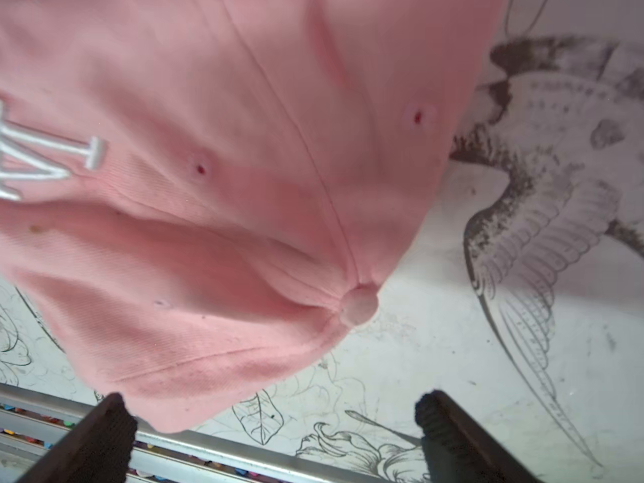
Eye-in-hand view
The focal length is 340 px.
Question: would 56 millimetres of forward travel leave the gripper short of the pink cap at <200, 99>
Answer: No

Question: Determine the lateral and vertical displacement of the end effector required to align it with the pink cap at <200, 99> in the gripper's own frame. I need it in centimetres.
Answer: left: 2.0, up: 7.5

